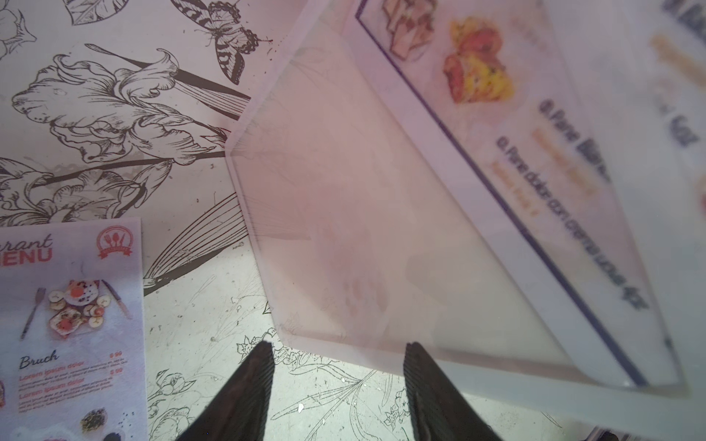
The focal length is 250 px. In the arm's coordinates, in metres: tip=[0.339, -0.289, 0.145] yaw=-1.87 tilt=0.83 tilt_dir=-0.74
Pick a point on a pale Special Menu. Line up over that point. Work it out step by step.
Pale Special Menu: at (72, 305)
Going straight down, the gripper lands at: (280, 320)
Gap right in the picture ≈ -0.133 m
Gap up in the picture ≈ 0.012 m
Picture right, in the arm's axes = (cos(yaw), sin(yaw)) = (cos(-1.87), sin(-1.87)) = (-0.295, -0.956)
Picture up, in the arm's axes = (-sin(yaw), cos(yaw)) = (0.956, -0.295)
Move = gap right * picture right + gap up * picture up = -0.133 * (-0.295, -0.956) + 0.012 * (0.956, -0.295) = (0.051, 0.124) m
New position = tip + move = (0.339, -0.289) + (0.051, 0.124) = (0.390, -0.165) m
Distance to move = sqrt(0.051^2 + 0.124^2) = 0.134 m
Lined up before moving (within 0.02 m)? 0.134 >= 0.02, so no
